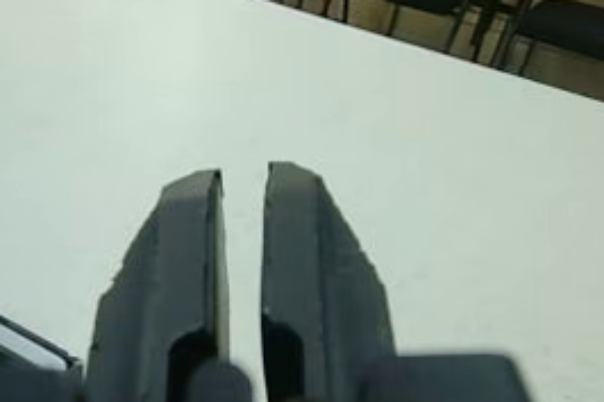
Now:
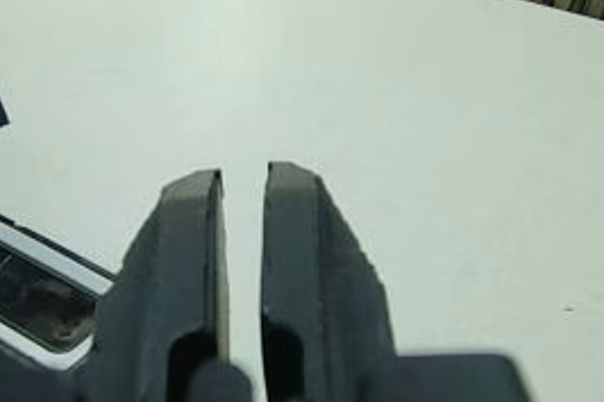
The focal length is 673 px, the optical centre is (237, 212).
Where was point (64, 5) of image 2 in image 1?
[0, 50]
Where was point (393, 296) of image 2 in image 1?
hidden
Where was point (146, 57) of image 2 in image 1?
[82, 106]
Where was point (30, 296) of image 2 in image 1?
out of view
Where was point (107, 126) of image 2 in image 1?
[41, 177]
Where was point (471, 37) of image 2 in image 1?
[397, 90]
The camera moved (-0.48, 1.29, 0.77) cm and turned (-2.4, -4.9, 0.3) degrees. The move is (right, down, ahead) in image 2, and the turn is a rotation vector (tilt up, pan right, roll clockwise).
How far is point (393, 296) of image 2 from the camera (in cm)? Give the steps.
In image 1: hidden, so can't triangulate
Depth: about 27.6 cm
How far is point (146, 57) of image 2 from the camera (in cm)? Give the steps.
In image 1: (82, 106)
Lens distortion: small
Without the rotation = (82, 106) rotated by (2.4, 4.9, -0.3) degrees = (140, 79)
Shift in y = 79 - 57 = 22 px
Pixels from centre = 79 - 212 = -133 px
Depth = (focal length * move down - pixels from centre * move ahead) / shift = (673 * 1.29 - (-133) * 0.77) / 22 = (868.17 - (-102.41)) / 22 = 970.58 / 22 = 44.1 cm
